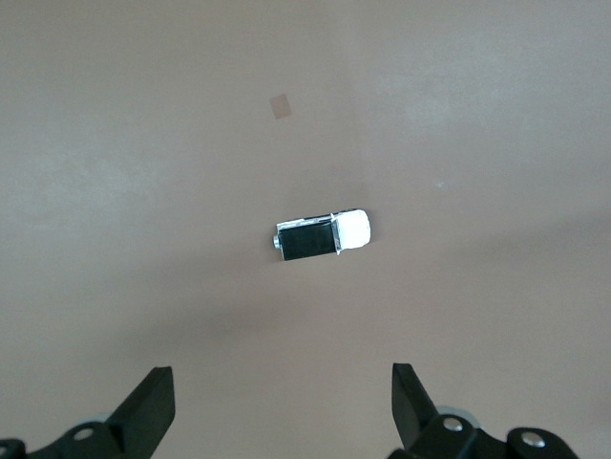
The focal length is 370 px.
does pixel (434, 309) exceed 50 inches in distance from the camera nope
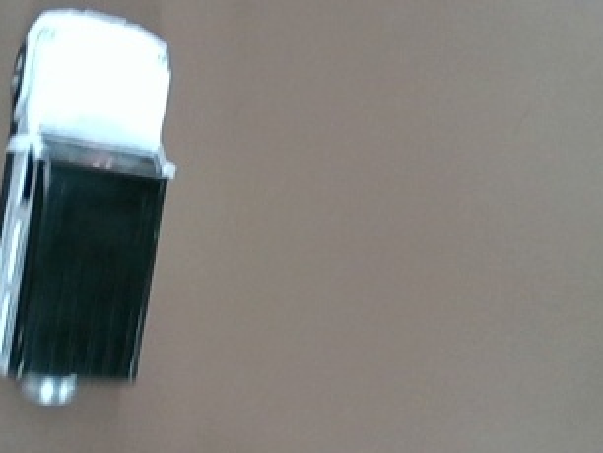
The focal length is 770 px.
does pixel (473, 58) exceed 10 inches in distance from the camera yep
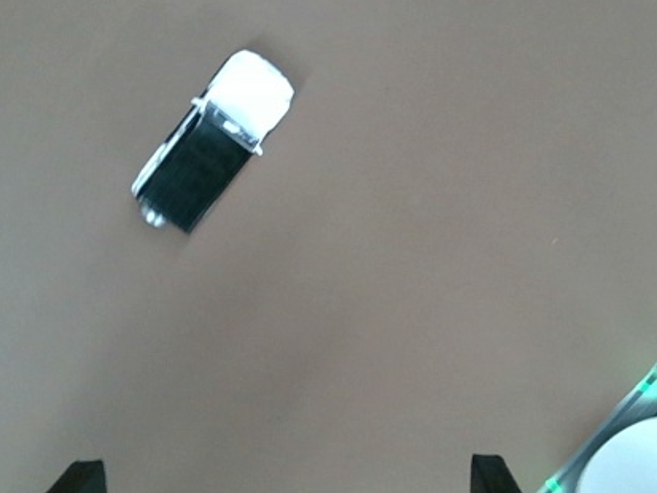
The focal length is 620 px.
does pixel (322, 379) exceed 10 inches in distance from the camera yep
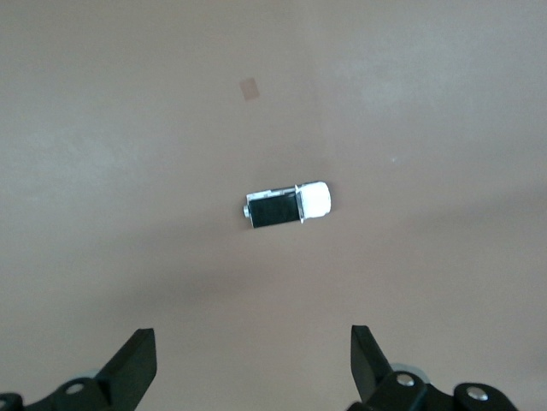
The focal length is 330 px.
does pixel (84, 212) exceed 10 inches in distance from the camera yep
